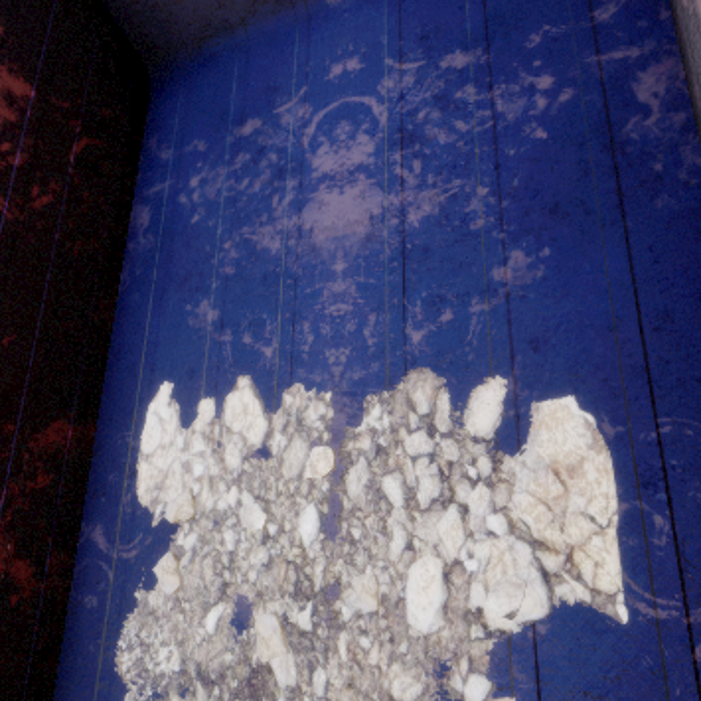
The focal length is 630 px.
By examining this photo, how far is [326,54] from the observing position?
3.28 m

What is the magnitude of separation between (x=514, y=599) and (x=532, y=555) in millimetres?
149

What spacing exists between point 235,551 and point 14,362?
55.1 inches

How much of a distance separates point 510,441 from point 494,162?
1156 millimetres

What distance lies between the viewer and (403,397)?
2611 mm

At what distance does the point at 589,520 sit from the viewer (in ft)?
7.31

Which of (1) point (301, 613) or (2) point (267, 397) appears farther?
(2) point (267, 397)

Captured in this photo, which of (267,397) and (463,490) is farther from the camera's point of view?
(267,397)

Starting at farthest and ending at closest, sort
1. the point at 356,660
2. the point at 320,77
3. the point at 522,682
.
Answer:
the point at 320,77
the point at 356,660
the point at 522,682

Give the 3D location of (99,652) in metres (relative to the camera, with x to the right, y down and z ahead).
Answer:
(-1.18, 1.38, 3.07)

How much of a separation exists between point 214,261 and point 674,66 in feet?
7.42

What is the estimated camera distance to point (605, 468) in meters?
2.24

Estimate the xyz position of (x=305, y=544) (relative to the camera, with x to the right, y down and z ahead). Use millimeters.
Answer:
(-195, 758, 2675)

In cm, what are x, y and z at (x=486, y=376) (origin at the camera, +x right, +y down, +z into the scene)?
(51, 8, 251)

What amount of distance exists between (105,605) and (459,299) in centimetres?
220

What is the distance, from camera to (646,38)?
250cm

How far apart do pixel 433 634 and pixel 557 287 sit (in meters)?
1.32

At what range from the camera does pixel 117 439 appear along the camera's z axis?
3.34 meters

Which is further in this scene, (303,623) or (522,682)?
(303,623)

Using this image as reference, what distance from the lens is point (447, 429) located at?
2505mm

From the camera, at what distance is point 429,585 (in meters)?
2.42

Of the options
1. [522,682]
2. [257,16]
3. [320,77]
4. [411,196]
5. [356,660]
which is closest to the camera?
[522,682]

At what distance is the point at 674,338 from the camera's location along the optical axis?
2248 millimetres
